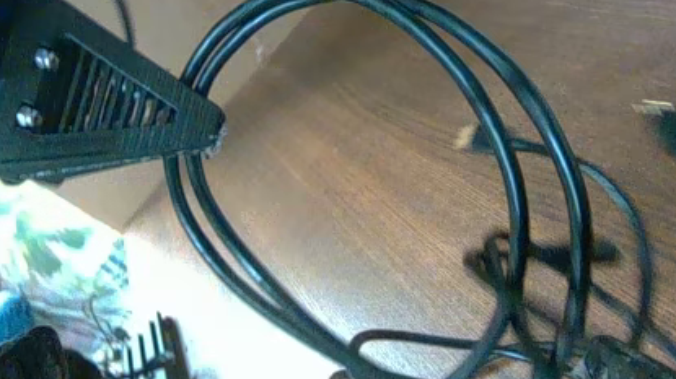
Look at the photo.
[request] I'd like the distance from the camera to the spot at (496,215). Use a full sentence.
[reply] The camera sees the spot at (496,215) at a depth of 15.0 inches.
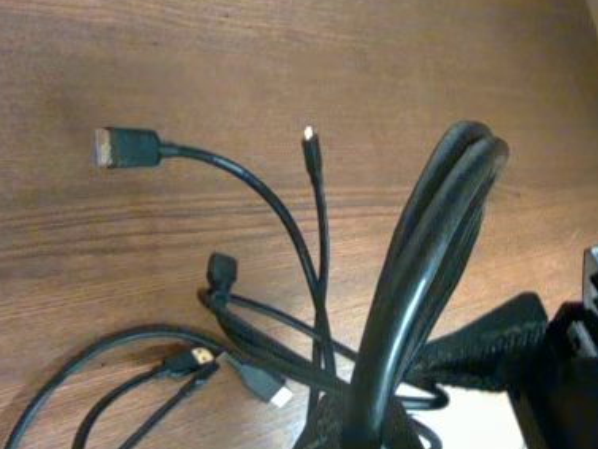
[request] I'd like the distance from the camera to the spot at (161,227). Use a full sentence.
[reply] The camera sees the spot at (161,227) at a depth of 14.2 inches.
